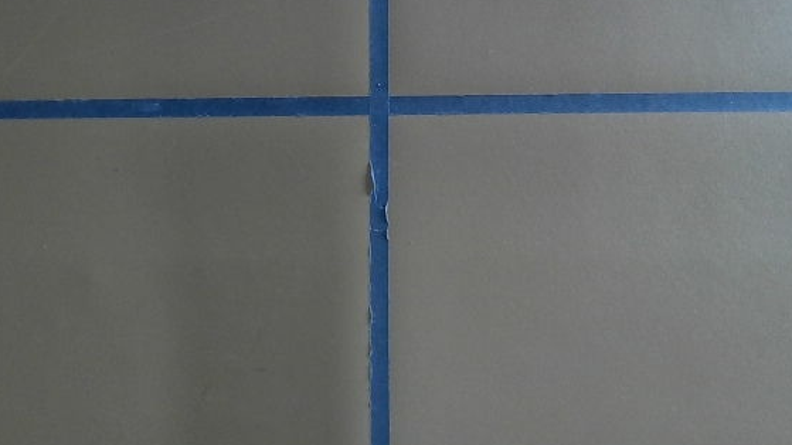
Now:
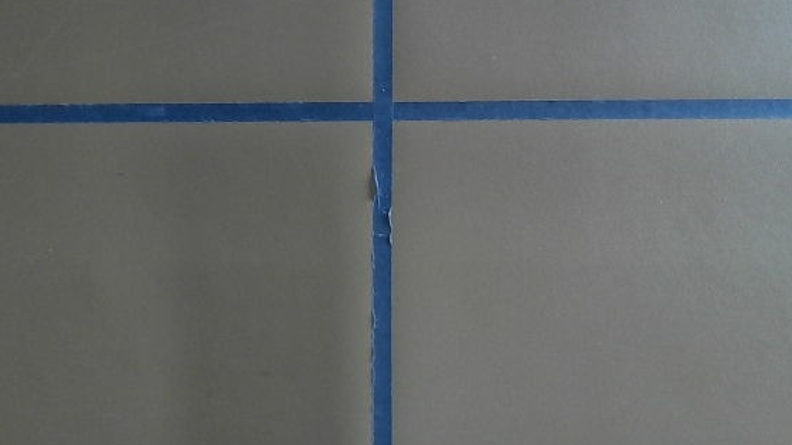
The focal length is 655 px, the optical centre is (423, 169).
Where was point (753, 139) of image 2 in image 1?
[752, 132]
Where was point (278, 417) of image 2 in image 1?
[275, 414]
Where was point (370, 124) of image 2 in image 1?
[366, 118]
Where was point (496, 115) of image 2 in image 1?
[493, 109]
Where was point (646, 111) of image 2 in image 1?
[645, 104]
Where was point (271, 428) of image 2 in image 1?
[268, 425]
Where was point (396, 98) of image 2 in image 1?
[392, 92]
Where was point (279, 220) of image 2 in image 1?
[275, 215]
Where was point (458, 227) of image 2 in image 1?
[455, 222]
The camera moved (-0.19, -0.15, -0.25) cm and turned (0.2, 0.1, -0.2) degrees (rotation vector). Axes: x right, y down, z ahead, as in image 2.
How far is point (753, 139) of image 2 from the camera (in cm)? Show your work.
In image 1: (752, 132)
Lens distortion: small
Without the rotation = (752, 132) rotated by (-0.2, -0.1, 0.2) degrees = (751, 135)
Parallax in y = 135 - 139 = -4 px, too small to triangulate
Depth ≈ 34.1 cm
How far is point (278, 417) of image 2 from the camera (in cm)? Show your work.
In image 1: (275, 414)
Lens distortion: small
Without the rotation = (275, 414) rotated by (-0.2, -0.1, 0.2) degrees = (273, 416)
Parallax in x = 273 - 278 = -5 px, too small to triangulate
Depth ≈ 34.7 cm
